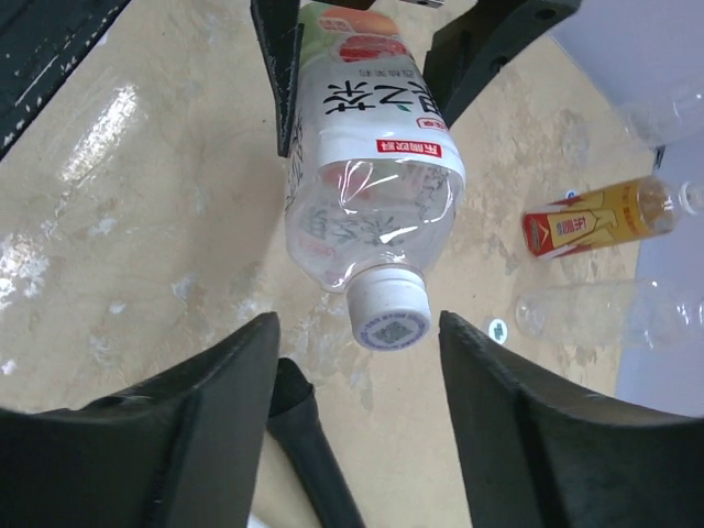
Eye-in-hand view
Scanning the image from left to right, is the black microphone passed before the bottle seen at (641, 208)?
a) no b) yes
b)
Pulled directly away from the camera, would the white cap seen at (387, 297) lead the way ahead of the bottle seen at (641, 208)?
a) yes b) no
b)
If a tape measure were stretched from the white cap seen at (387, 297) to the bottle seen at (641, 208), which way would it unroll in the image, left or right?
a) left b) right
b)
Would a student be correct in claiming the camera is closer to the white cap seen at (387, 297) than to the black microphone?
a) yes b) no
a)
